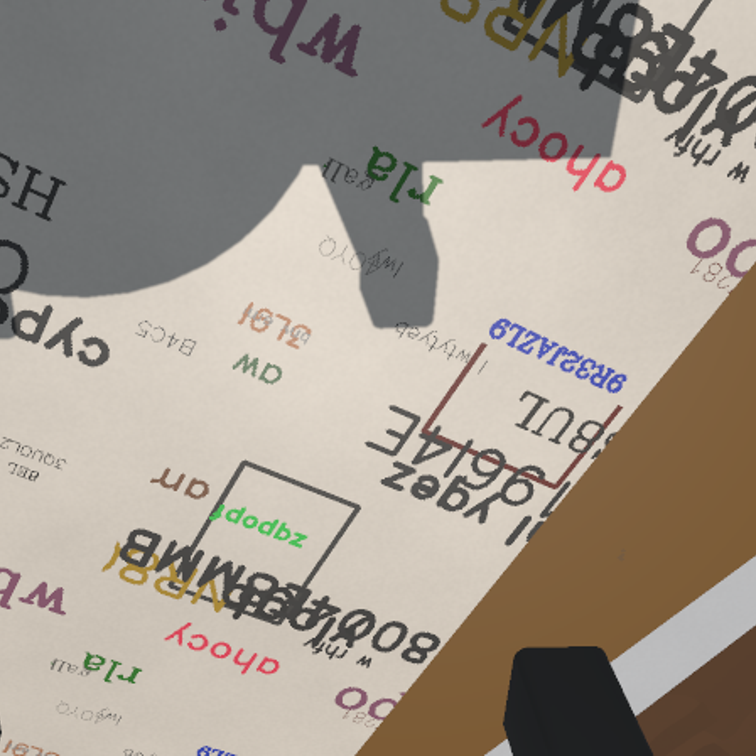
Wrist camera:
Q: tool tip to the surface at (716, 230), distance please
Report lengths in centimeters. Reply in plain English.
A: 8.8 cm from the fingertips.
Q: In the approach direction, what's the distance between the fingertips and the surface at (309, 630) (centimeters)? Reply in plain English.
A: Something like 5.6 cm.
Q: The surface at (309, 630), relative to the gripper: left side or right side? Reply in plain English.
A: The answer is right.
